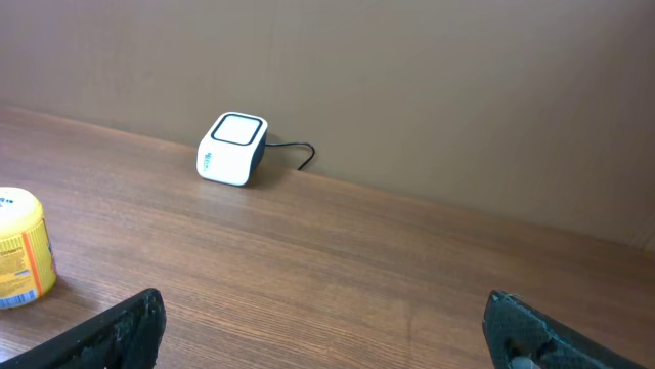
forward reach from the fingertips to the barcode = 13.7 centimetres.
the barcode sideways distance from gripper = Left 25.9 centimetres.
